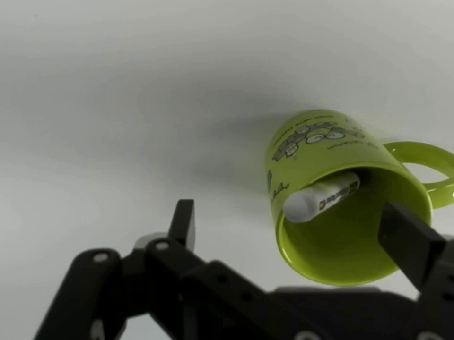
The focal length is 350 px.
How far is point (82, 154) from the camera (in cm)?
28.2
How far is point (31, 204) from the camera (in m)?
0.31
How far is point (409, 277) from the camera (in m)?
0.14
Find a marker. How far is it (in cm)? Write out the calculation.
Location: (322, 196)
Edges: (315, 183), (327, 209)
Apparent span = sqrt((327 - 315)**2 + (209 - 183)**2) = 29 px
Physical span ~ 1.5 cm
Depth = focal length * physical span / apparent span = 350 * 1.5 / 29 = 18.1 cm
